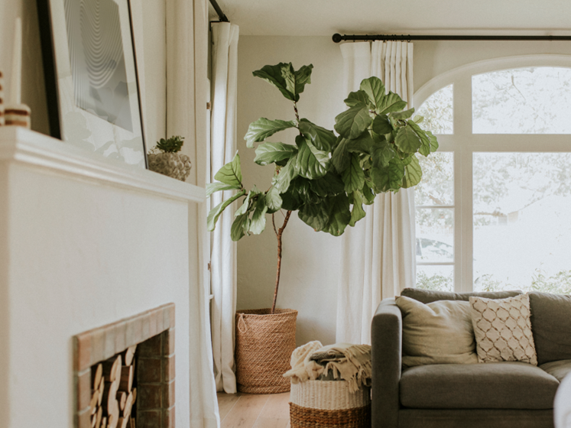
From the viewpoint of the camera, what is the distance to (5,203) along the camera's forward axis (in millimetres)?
1091

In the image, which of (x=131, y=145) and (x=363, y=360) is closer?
(x=131, y=145)

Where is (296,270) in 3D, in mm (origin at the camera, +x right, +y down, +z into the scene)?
(90, 470, 4534)

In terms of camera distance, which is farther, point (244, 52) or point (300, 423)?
point (244, 52)

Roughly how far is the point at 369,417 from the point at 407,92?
8.57 feet

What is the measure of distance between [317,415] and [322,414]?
0.09 ft

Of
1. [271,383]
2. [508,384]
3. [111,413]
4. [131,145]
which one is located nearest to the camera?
[111,413]

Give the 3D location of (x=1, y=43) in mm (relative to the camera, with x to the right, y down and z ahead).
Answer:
(-719, -434, 1424)

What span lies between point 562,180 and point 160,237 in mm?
3812

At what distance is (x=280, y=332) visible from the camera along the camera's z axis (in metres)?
3.92

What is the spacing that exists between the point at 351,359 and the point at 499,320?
90cm

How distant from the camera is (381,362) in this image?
2683mm

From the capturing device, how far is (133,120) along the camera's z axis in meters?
2.16

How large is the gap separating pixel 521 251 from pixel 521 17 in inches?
74.5

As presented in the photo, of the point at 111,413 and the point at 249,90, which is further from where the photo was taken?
the point at 249,90

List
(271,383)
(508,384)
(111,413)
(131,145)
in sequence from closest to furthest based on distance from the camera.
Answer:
(111,413), (131,145), (508,384), (271,383)

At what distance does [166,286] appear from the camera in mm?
2043

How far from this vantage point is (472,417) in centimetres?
264

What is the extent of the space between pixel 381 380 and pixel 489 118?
2.82 m

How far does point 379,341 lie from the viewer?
2.69m

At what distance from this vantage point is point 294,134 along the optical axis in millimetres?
4498

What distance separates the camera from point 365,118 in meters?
3.21

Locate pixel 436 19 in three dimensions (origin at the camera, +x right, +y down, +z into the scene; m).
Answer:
(1.17, -1.51, 4.21)
